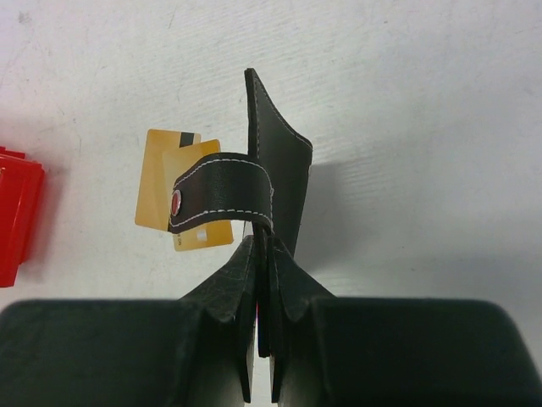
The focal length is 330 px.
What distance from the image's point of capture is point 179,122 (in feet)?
0.922

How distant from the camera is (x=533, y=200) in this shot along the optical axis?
199 mm

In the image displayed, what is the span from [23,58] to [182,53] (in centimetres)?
19.5

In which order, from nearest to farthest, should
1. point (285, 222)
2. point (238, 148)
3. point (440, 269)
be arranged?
point (285, 222), point (440, 269), point (238, 148)

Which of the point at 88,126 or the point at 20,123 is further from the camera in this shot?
the point at 20,123

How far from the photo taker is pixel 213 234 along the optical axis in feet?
0.879

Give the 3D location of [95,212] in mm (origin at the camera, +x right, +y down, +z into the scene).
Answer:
(-162, 9, 308)

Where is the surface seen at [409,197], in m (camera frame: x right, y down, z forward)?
(0.094, -0.003, 0.222)

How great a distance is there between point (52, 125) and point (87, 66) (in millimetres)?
69

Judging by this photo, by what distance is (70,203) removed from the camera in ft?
1.045

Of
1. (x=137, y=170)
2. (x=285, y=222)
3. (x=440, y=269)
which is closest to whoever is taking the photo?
(x=285, y=222)

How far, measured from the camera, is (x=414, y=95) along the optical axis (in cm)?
22.3

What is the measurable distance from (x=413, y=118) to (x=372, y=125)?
0.027 metres

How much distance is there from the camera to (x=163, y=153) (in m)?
0.285

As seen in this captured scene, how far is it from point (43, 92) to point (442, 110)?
36.5cm

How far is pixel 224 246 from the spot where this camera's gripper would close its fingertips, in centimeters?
12.1

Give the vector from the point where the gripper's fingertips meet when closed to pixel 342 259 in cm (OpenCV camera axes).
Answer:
(5.5, 2.1, 8.6)

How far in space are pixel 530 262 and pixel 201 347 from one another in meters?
0.229

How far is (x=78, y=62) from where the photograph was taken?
32.0 centimetres

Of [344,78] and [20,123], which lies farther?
[20,123]

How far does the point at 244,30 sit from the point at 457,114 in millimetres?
171

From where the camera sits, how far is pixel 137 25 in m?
0.298

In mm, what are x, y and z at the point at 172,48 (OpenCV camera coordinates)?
(-84, -132, 286)

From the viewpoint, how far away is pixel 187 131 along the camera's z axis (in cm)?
27.8

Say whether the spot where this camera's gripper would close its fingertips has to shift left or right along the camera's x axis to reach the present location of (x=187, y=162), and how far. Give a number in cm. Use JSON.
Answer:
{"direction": "left", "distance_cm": 6.5}

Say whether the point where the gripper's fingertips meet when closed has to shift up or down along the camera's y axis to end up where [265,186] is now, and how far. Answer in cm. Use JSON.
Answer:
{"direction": "up", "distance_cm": 2.4}
